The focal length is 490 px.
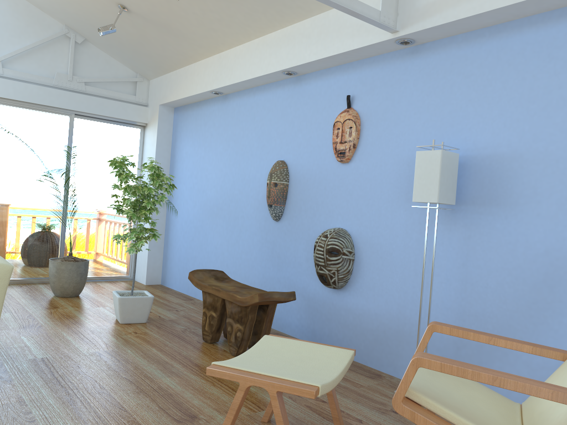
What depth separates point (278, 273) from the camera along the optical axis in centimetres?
428

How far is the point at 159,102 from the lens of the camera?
5.97m

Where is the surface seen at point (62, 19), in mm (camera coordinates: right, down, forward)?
(-2475, -2159, 5495)

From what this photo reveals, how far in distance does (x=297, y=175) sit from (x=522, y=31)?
1.99 meters

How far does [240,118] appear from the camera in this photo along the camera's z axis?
193 inches

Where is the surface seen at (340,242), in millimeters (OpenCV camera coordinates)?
(412, 219, 3562)

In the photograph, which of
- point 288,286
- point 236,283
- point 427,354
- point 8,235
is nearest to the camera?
point 427,354

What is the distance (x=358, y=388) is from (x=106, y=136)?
4485 mm

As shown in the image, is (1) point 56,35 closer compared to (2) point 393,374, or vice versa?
(2) point 393,374

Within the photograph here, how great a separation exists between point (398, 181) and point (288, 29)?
65.0 inches

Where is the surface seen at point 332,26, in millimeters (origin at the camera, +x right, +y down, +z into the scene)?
(361, -1368, 3616)

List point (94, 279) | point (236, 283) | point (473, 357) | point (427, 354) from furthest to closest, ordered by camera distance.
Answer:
1. point (94, 279)
2. point (236, 283)
3. point (473, 357)
4. point (427, 354)

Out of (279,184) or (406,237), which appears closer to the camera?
(406,237)

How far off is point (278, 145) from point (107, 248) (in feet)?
9.63

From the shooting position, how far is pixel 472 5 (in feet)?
8.95

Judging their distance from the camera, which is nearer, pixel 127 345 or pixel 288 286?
pixel 127 345

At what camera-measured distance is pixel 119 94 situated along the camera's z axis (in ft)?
19.7

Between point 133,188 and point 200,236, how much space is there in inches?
56.8

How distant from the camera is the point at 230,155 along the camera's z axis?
16.4ft

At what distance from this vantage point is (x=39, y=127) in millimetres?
5500

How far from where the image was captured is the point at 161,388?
8.97 feet

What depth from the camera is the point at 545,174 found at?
256cm

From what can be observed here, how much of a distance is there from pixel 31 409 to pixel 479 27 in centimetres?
315
